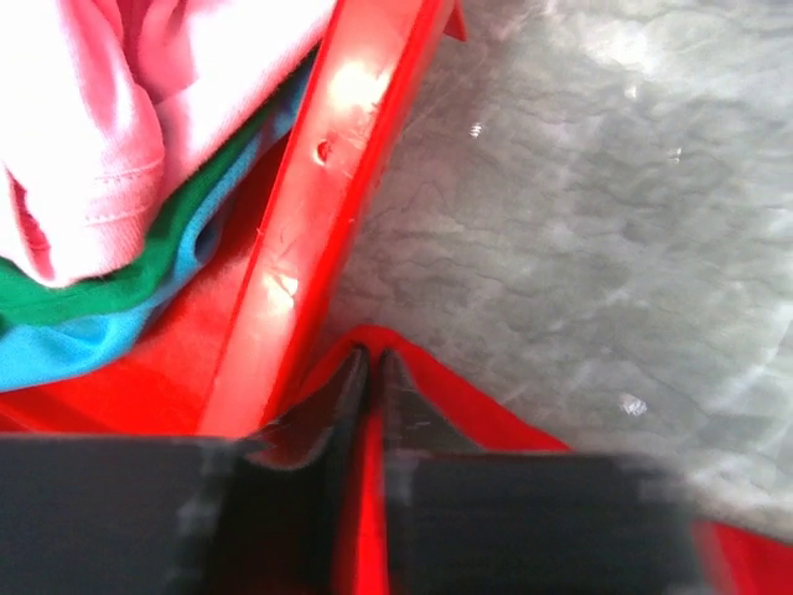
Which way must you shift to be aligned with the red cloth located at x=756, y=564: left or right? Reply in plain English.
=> For alignment with the red cloth located at x=756, y=564, the direction of travel is right.
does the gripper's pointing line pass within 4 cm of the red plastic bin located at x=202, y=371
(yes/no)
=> no
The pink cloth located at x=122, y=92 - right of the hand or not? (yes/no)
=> no
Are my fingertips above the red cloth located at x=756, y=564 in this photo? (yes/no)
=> Yes.
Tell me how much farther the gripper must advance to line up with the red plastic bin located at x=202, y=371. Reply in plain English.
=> In the pointing direction, the distance still to close between the jaws and the red plastic bin located at x=202, y=371 is 1.2 cm.
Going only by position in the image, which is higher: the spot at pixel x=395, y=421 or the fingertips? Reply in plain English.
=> The fingertips are higher in the image.
